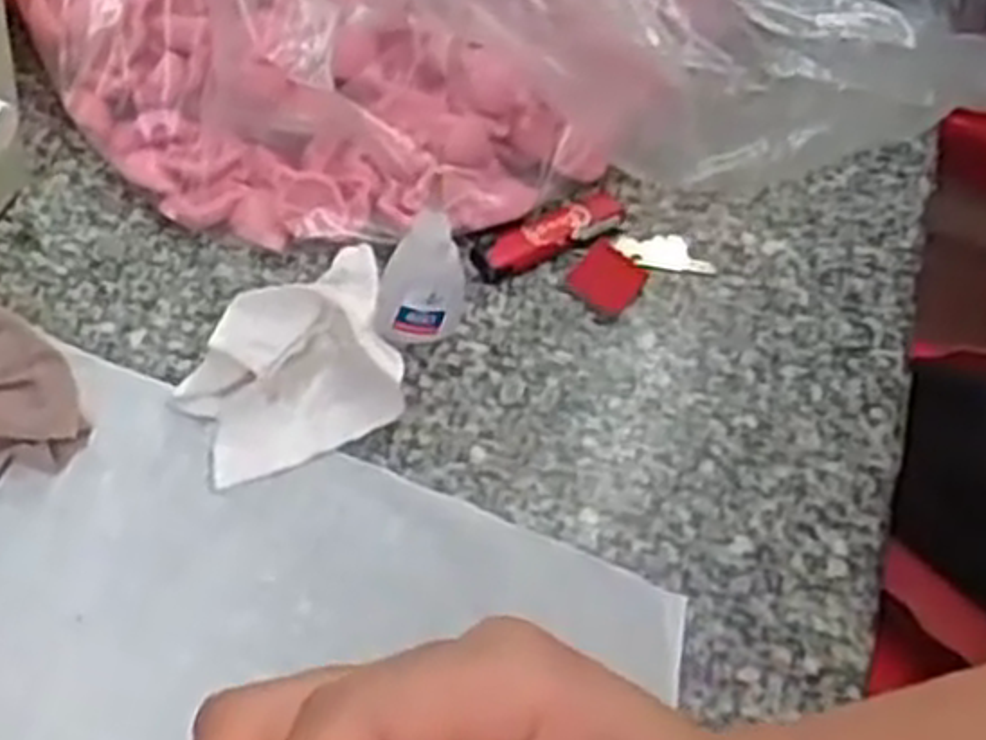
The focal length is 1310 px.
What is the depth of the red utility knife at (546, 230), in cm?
59.7
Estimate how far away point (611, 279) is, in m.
0.580
